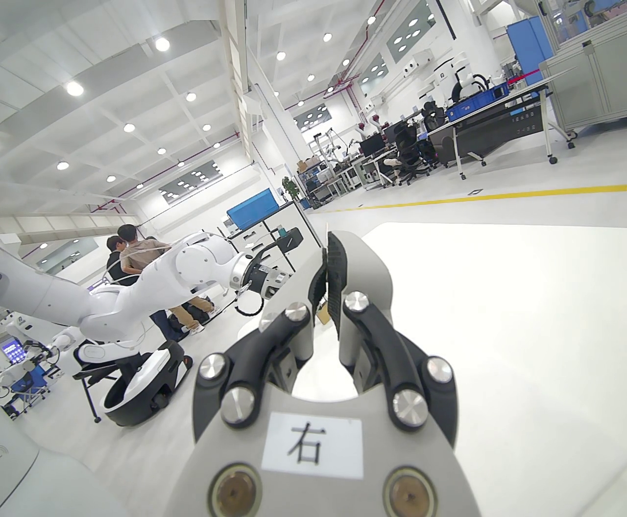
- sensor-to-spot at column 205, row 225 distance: 6.81 m
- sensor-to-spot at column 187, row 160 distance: 6.76 m
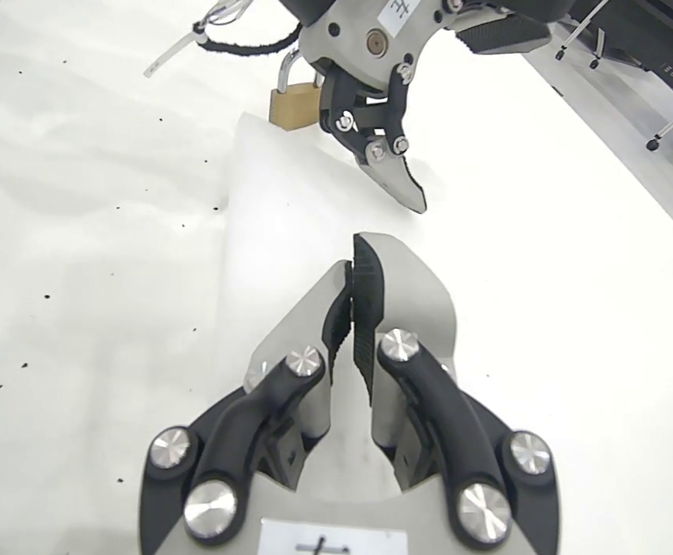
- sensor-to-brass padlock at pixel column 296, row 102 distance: 0.27 m
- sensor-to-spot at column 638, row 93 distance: 2.81 m
